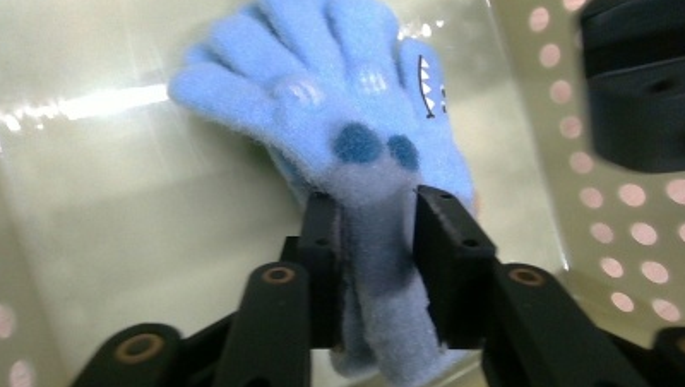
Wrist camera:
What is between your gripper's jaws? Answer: a fuzzy blue glove
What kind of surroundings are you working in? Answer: a pale plastic bin with holes in its sides
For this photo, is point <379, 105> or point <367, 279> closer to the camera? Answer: Point <367, 279>.
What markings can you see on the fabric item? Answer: It has two dark blue spots and a row of white pointed teeth outlined in black.
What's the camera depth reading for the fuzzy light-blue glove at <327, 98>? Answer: 0.109 meters.
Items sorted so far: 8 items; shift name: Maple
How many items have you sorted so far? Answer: 8 items
